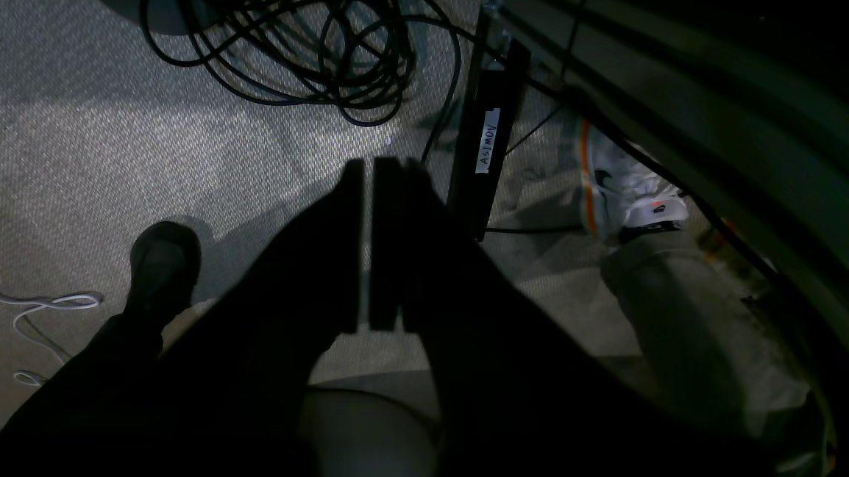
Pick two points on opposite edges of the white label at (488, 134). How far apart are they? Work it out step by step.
Real size ≈ 10.3 cm
Edge pixels: (482, 173), (493, 109)
Size in the image = √((493 − 482)² + (173 − 109)²) = 65 px
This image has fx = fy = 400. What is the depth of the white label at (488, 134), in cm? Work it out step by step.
Depth = focal length × real size / size in the image = 400 × 10.3 / 65 = 63.4 cm
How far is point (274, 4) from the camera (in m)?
0.563
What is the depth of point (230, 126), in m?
0.679
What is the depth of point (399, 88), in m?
0.632
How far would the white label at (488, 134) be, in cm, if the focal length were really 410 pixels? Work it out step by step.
Depth = focal length × real size / size in the image = 410 × 10.3 / 65 = 65.0 cm
